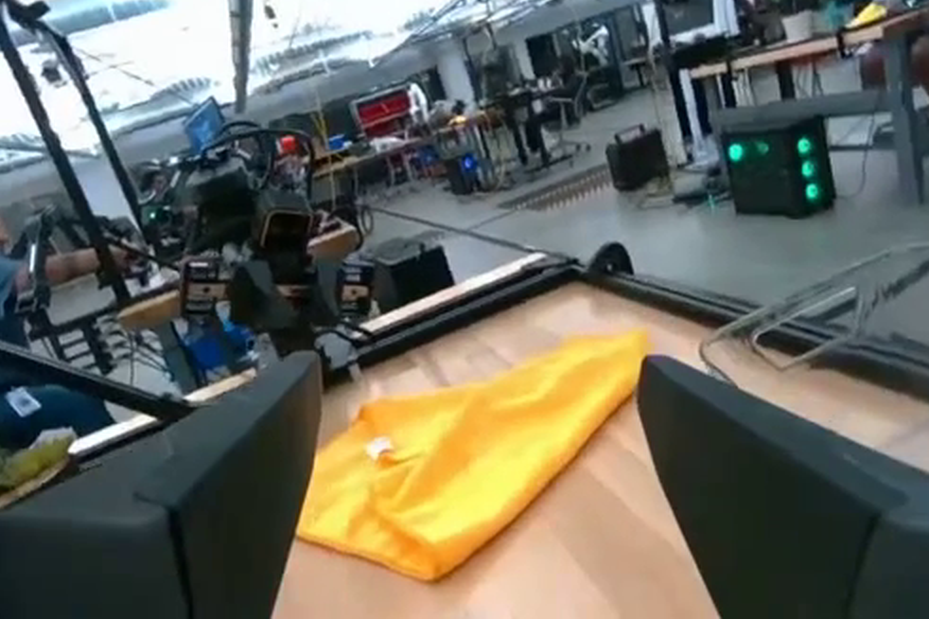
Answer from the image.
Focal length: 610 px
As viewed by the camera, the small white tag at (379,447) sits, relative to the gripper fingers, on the left.
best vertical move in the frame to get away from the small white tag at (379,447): up
